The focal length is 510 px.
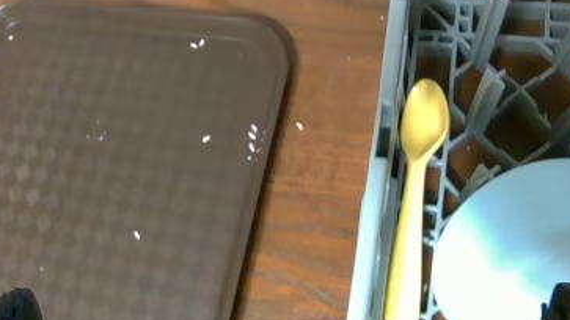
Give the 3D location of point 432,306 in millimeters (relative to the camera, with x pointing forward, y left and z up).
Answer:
(309, -89, -88)

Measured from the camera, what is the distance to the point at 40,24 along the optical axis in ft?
1.489

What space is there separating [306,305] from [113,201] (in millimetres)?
165

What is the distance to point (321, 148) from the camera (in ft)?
1.216

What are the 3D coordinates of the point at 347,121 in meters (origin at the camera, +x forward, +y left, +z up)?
(0.373, -0.046, 0.028)

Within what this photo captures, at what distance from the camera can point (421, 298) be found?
32.1 cm

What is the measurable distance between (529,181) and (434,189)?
0.335 feet

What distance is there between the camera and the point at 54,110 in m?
0.423

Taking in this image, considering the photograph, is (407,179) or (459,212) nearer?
(459,212)

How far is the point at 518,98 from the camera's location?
0.330m

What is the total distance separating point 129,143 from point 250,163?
0.101 metres

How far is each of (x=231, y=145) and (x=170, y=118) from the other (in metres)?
0.057

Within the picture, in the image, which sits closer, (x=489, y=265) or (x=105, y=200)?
(x=489, y=265)

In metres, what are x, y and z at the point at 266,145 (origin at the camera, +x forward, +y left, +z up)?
(0.372, 0.014, 0.011)

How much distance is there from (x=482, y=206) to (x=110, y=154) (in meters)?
0.281

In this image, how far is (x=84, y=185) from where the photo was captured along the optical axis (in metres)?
0.397

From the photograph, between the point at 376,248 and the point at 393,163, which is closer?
the point at 376,248

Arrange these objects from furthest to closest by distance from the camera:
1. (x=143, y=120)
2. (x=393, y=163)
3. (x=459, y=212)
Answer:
(x=143, y=120), (x=393, y=163), (x=459, y=212)

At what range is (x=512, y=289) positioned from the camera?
0.727 ft

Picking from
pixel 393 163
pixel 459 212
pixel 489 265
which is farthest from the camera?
pixel 393 163

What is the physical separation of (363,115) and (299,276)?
0.406 ft

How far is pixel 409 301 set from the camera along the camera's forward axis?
0.993ft

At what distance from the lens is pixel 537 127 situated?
0.332 meters
